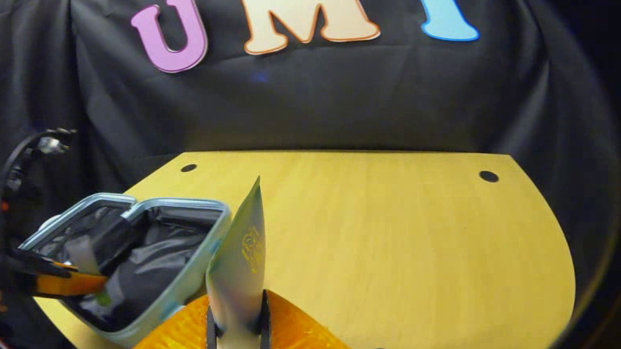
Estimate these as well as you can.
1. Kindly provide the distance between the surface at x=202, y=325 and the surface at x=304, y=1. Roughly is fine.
Estimated: 75 centimeters.
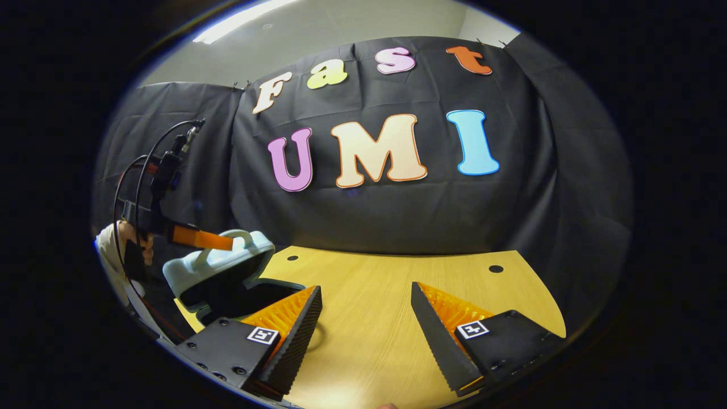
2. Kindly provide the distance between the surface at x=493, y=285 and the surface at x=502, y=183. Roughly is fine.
Estimated: 43 centimeters.
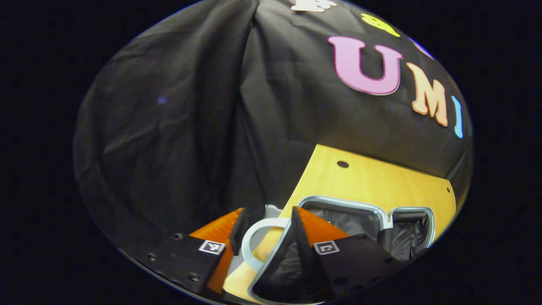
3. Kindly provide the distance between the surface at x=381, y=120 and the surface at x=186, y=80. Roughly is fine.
Estimated: 73 centimeters.
